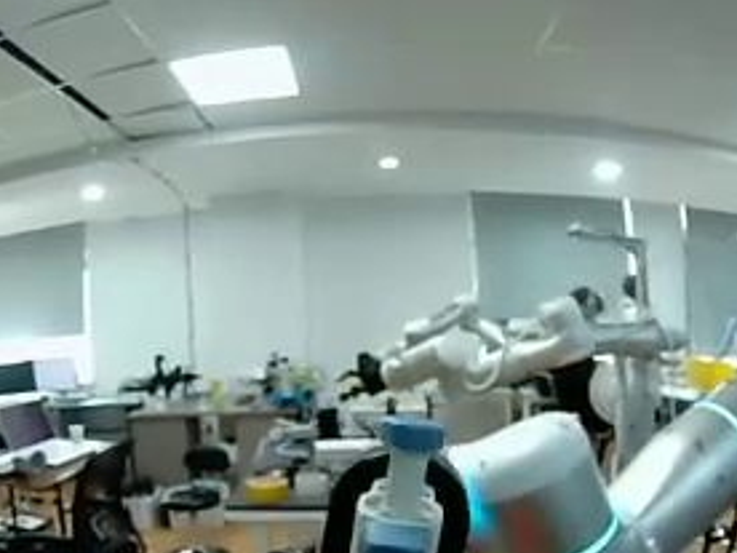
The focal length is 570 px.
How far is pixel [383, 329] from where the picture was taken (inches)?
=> Approximately 195.3 in.
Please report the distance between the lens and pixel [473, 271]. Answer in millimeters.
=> Approximately 5097 mm.
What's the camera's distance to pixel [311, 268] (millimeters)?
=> Approximately 5040 mm.
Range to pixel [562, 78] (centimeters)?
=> Approximately 305.0 cm.
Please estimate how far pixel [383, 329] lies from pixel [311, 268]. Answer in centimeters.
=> Approximately 83.4 cm.
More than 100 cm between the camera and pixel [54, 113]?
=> Yes.
